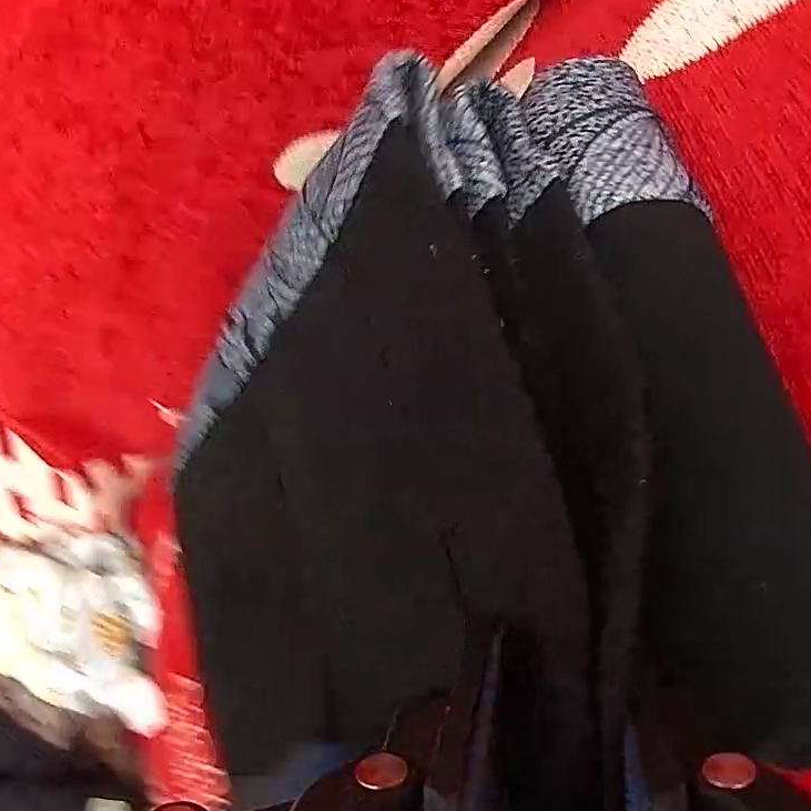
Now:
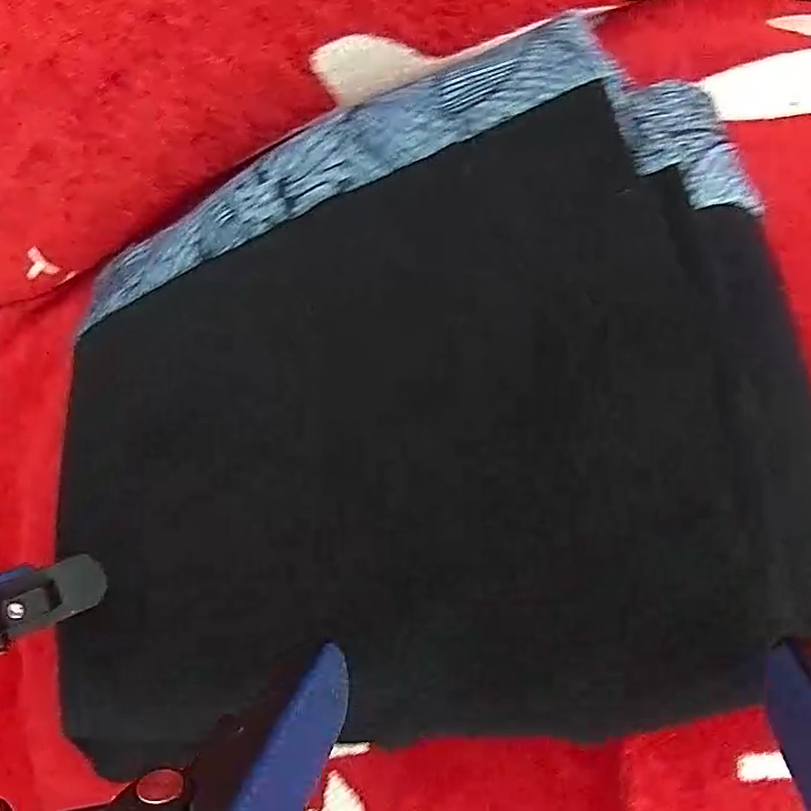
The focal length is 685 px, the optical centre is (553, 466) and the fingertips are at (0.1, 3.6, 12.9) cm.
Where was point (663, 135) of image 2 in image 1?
[537, 147]
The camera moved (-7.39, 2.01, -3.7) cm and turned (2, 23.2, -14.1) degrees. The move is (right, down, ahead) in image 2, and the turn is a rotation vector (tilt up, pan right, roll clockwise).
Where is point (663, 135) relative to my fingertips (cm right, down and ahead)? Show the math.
Same point in image 1: (537, 147)
Lens distortion: noticeable, but triangulation still works here
Corrected for the turn = (537, 147) rotated by (-2, -23.2, 14.1) degrees = (331, 125)
Parallax in x = 331 − 663 = -332 px
Pixels from centre = 331 − 553 = -222 px
Depth = (focal length × move right − pixels from centre × move ahead) ÷ parallax = (685 × (-7.39) − (-222) × (-3.7)) ÷ (-332) = (-5062.15 − 821.4) ÷ (-332) = -5883.55 ÷ (-332) = 17.7 cm
Right of the camera ≈ 3.2 cm
Down from the camera ≈ -9.4 cm
Offset = (right, down, depth) − fingertips = (3.2, -9.4, 17.7) − (0.1, 3.6, 12.9) = (3.1, -13.0, 4.8) cm
Is that point where the fingertips would close? no
